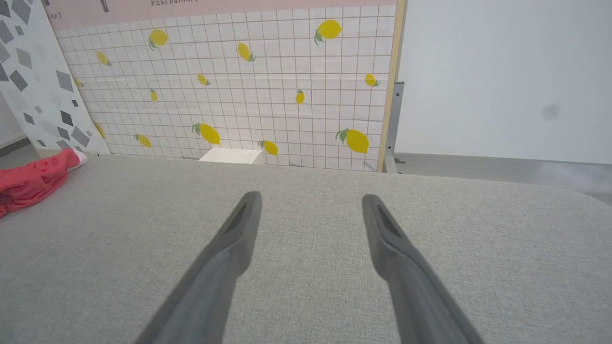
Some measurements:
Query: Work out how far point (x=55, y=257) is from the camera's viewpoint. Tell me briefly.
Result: Roughly 29.2 cm.
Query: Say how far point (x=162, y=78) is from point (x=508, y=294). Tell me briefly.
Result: Roughly 113.1 cm in a straight line.
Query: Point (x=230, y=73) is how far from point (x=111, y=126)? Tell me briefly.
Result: It comes to 67.4 cm.
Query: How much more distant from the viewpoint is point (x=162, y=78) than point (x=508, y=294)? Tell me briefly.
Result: Estimated 72.5 cm.
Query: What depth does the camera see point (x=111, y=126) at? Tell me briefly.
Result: The camera is 113.4 cm from point (x=111, y=126).
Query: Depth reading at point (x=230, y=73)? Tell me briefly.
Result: About 89.9 cm.
